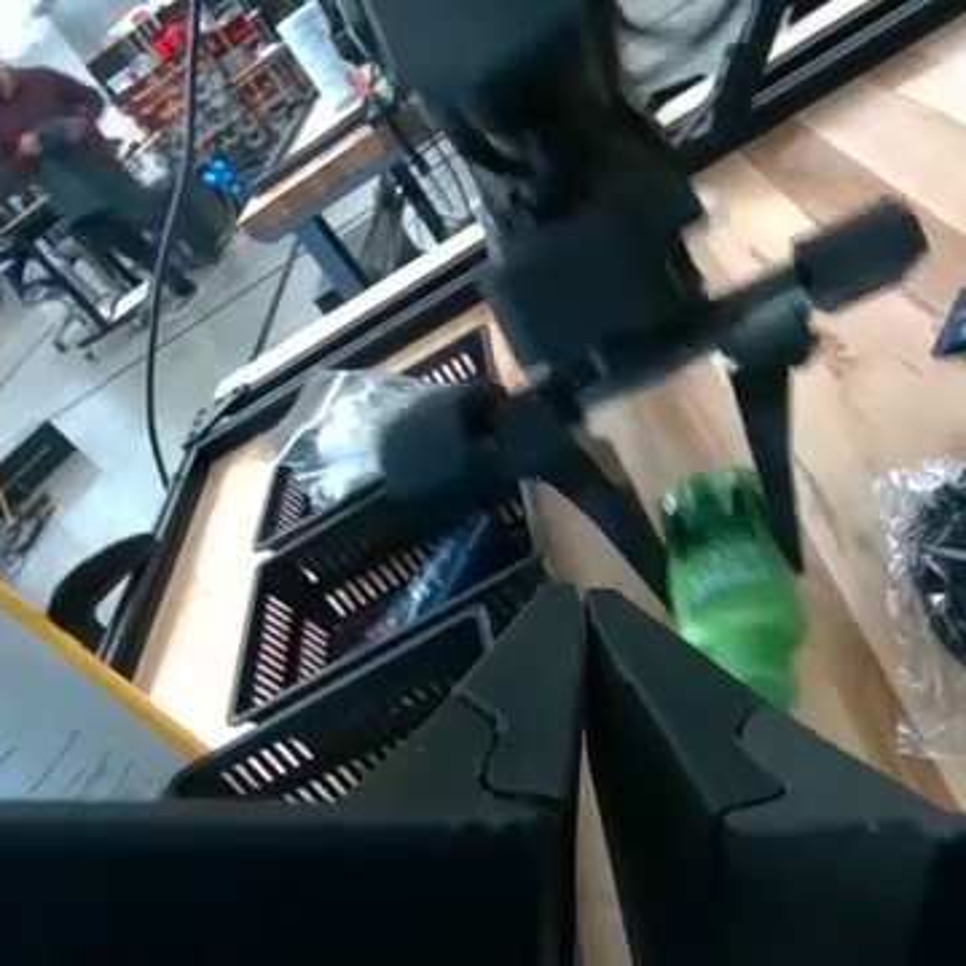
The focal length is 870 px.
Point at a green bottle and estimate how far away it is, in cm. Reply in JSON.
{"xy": [728, 572], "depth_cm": 26.9}
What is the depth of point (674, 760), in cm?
6.5
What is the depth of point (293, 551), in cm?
45.4
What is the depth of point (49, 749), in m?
0.324
